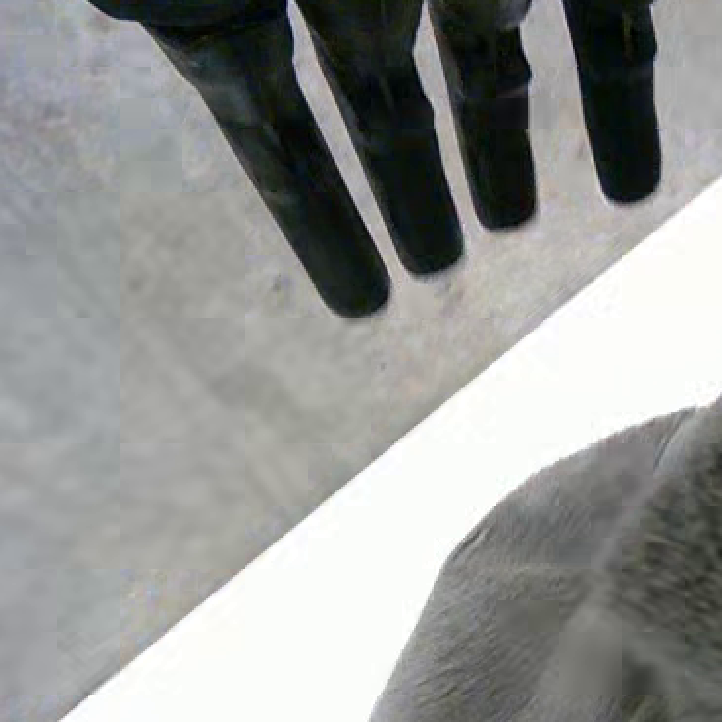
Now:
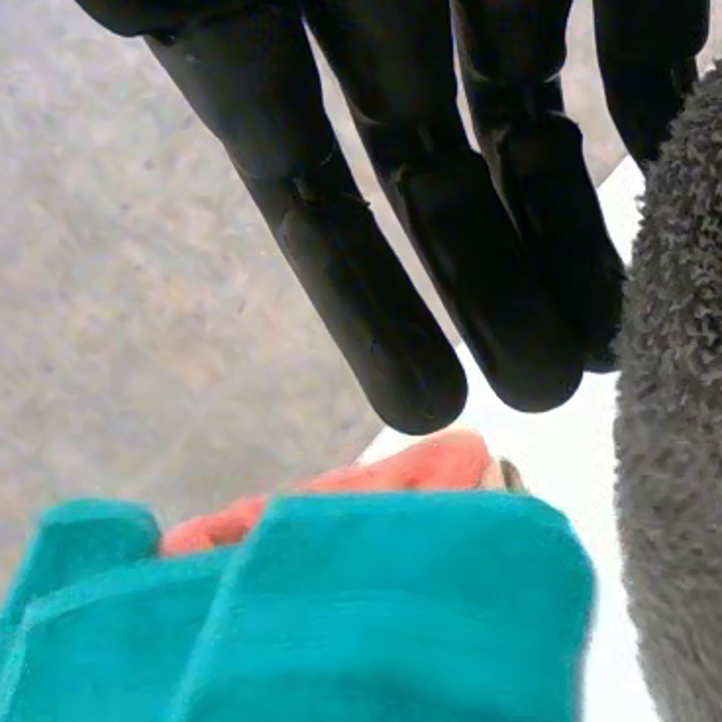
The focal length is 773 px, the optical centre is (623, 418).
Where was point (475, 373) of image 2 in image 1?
out of view
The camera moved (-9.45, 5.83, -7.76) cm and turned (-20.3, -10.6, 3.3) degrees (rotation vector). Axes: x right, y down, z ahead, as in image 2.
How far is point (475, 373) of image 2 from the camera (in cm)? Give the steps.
Match in image 1: out of view, so can't triangulate
Depth ≈ 61.1 cm
